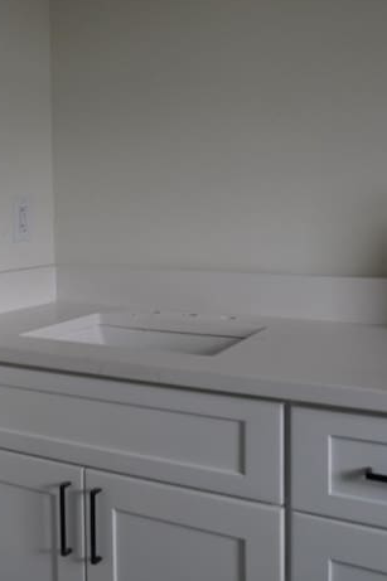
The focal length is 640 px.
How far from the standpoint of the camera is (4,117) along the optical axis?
1.67 m

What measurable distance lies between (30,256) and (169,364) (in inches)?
32.1

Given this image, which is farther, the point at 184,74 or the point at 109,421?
the point at 184,74

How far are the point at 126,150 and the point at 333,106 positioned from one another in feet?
1.91

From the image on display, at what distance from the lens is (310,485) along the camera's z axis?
1.07 m

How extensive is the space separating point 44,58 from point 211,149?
60 cm

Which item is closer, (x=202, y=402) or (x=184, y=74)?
(x=202, y=402)

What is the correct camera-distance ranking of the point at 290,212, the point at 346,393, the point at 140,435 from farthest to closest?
the point at 290,212
the point at 140,435
the point at 346,393

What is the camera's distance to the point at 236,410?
1096 mm

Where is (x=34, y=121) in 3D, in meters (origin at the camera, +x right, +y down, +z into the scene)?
(-0.46, -0.49, 1.79)

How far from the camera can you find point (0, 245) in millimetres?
1682

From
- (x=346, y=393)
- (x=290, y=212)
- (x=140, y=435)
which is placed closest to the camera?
(x=346, y=393)

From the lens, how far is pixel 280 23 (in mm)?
1549

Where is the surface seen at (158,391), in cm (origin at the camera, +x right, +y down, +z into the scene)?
(-6, 17, 115)

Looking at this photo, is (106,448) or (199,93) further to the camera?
(199,93)

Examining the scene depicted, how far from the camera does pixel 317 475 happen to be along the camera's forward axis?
106 centimetres

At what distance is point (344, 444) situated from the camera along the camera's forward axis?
104 centimetres

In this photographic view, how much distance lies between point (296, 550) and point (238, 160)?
927 millimetres

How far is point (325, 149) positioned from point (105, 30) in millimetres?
726

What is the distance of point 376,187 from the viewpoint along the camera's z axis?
152cm

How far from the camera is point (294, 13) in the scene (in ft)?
5.03

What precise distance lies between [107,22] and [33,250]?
27.0 inches

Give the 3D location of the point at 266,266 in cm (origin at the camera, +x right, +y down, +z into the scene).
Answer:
(18, -7, 164)
